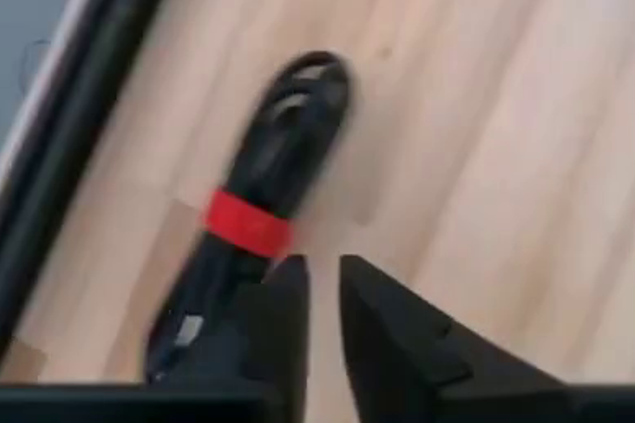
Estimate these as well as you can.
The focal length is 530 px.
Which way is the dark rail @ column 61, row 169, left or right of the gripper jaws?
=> left
